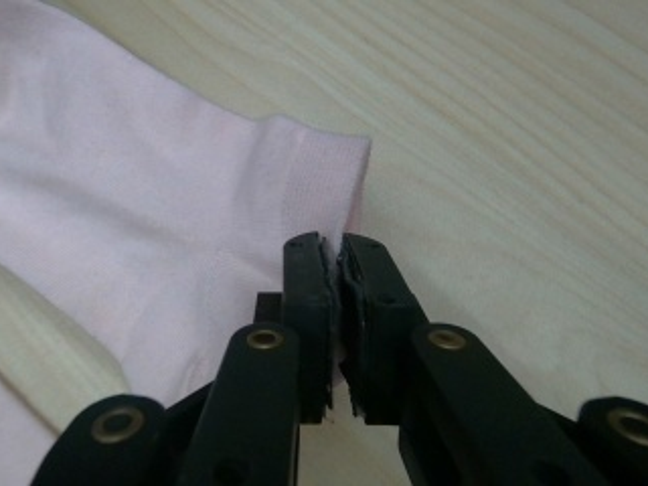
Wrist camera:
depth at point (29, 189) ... 135 millimetres
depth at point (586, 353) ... 144 millimetres
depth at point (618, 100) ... 171 millimetres
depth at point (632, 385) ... 141 millimetres
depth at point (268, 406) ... 57 millimetres
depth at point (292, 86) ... 167 millimetres
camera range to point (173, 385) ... 114 millimetres
